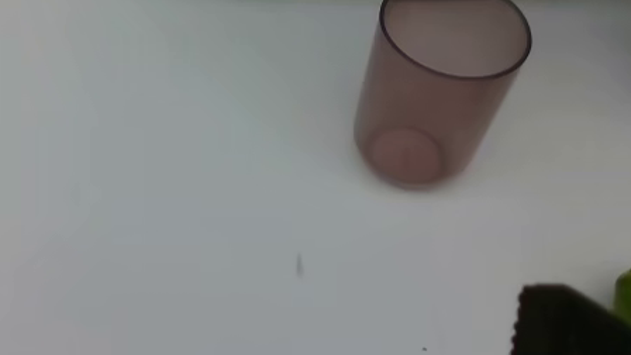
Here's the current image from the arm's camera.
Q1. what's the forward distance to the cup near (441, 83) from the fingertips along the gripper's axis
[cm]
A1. 24.9

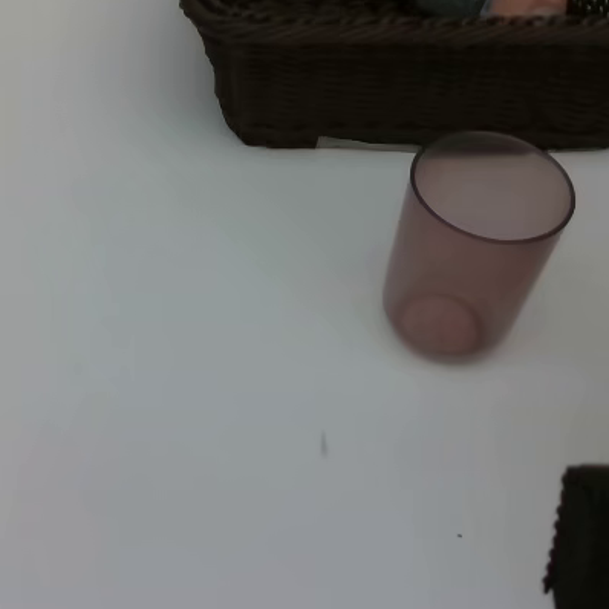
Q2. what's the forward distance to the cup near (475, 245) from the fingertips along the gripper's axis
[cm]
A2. 24.9

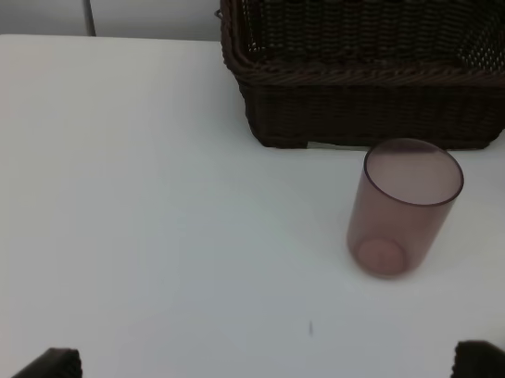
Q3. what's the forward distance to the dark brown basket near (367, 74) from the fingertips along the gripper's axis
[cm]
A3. 36.6

